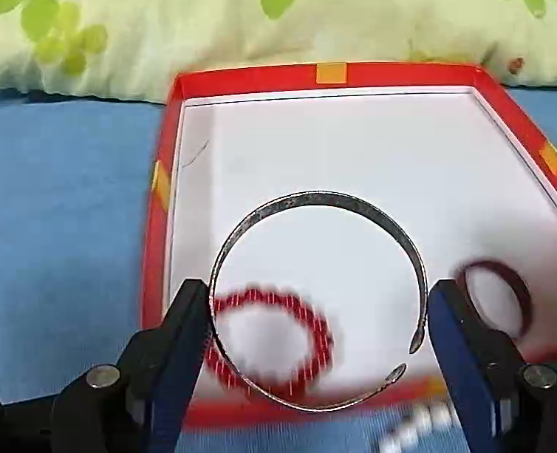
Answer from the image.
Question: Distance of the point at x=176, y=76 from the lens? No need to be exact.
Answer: approximately 34 cm

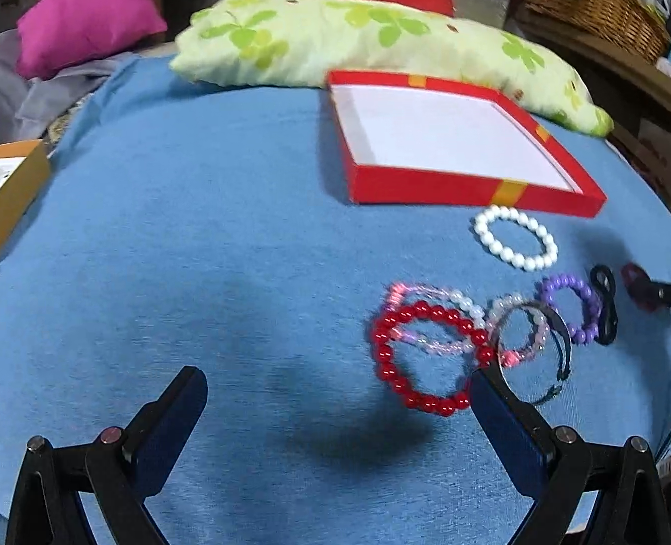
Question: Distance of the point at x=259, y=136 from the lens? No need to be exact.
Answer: approximately 28 cm

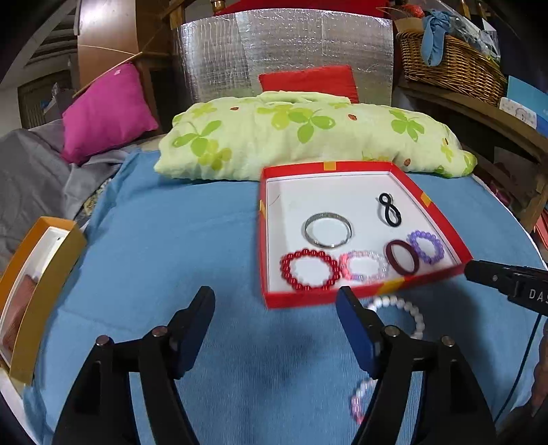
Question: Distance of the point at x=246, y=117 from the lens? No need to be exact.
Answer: approximately 36 cm

